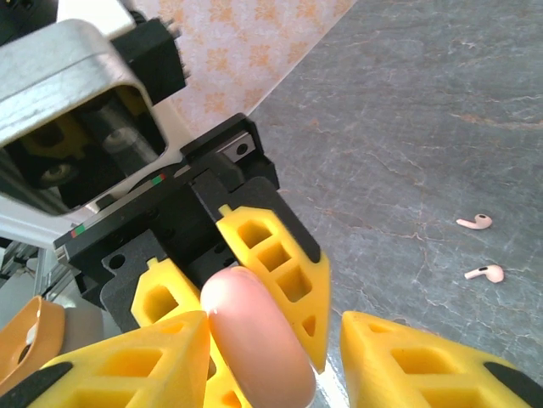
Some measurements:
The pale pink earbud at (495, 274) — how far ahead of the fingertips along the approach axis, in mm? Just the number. 180
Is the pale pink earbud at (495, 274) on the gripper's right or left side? right
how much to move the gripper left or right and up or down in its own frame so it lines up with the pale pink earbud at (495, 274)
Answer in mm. right by 207, then down by 125
